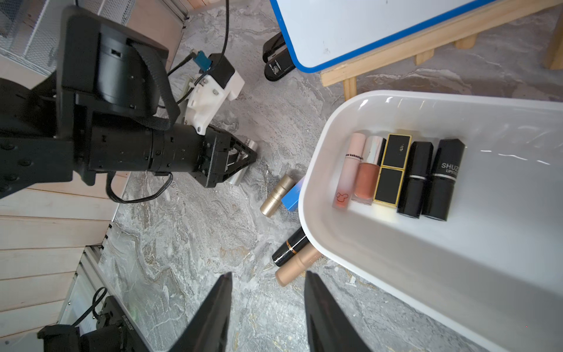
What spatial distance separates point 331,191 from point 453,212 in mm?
121

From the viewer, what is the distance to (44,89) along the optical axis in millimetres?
138

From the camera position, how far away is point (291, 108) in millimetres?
331

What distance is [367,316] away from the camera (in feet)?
0.709

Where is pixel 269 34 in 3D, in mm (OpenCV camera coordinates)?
(0, -261, 396)

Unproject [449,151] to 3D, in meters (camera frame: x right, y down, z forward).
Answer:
(0.176, -0.020, 0.192)

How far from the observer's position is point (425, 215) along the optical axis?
0.646 feet

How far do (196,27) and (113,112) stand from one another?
1.707ft

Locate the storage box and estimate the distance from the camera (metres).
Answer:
(502, 213), 0.179 metres

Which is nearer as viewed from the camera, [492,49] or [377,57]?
[377,57]

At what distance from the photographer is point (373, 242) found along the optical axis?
226 mm

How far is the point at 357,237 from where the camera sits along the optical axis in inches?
9.23

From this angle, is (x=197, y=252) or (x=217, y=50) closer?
(x=197, y=252)

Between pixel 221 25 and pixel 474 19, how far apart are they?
49.5 cm

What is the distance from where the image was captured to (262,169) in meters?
0.332

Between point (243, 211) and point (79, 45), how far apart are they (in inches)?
10.10

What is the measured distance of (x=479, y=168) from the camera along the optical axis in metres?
0.193

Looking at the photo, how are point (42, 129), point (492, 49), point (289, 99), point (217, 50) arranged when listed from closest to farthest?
point (42, 129), point (492, 49), point (289, 99), point (217, 50)
